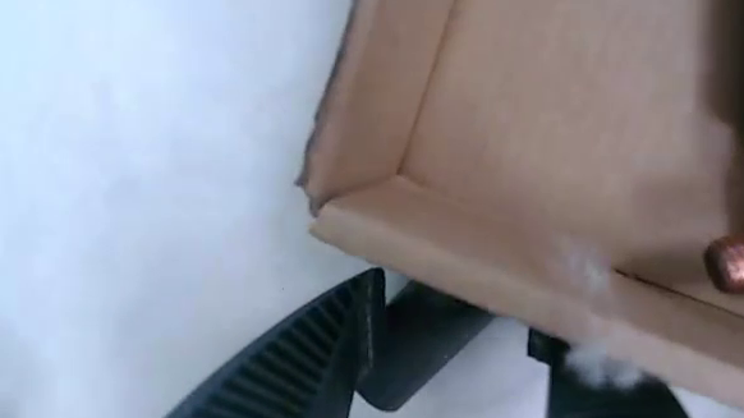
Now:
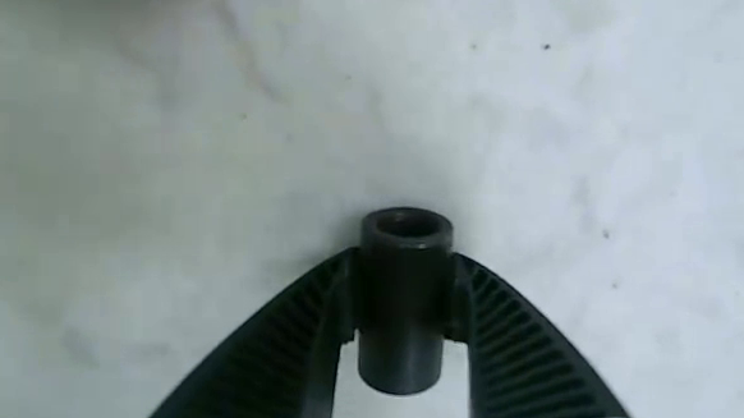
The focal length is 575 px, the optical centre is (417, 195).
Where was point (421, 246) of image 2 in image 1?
moved
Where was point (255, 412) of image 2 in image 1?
on the gripper
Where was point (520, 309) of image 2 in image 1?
on the gripper
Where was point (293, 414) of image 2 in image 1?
on the gripper
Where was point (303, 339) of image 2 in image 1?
on the gripper
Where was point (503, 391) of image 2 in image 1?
on the gripper
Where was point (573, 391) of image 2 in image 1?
on the gripper
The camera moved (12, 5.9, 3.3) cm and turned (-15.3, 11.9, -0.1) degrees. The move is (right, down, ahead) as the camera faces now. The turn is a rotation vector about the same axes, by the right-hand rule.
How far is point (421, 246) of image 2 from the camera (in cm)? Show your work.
In image 1: it moved, so can't triangulate
Depth by eye ≈ 11.7 cm
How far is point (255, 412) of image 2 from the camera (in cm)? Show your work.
In image 1: it moves with the camera, so can't triangulate
Depth by eye ≈ 8.7 cm
